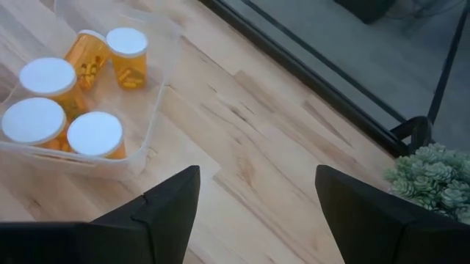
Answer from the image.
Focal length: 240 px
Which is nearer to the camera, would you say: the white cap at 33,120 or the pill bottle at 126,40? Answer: white cap
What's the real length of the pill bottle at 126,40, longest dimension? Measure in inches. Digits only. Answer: 3.0
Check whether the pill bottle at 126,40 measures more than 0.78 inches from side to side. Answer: yes
